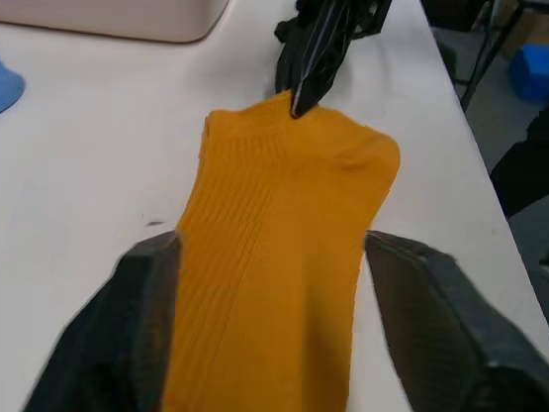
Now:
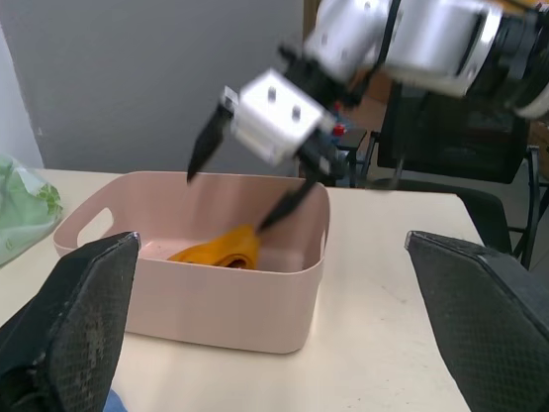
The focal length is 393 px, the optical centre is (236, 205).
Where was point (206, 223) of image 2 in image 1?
out of view
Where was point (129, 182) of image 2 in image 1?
out of view
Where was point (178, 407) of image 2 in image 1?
[56, 71]
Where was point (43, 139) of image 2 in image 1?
out of view
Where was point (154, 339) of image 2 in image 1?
[40, 31]
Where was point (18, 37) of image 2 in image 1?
out of view
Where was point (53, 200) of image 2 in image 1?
out of view
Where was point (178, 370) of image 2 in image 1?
[62, 50]
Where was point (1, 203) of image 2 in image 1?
out of view
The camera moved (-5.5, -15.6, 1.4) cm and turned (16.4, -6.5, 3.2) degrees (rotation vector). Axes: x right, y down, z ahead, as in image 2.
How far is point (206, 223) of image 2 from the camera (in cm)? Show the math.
In image 1: out of view, so can't triangulate
Depth ≈ 45.7 cm
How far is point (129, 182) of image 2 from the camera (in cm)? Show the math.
In image 1: out of view, so can't triangulate
Depth ≈ 44.5 cm
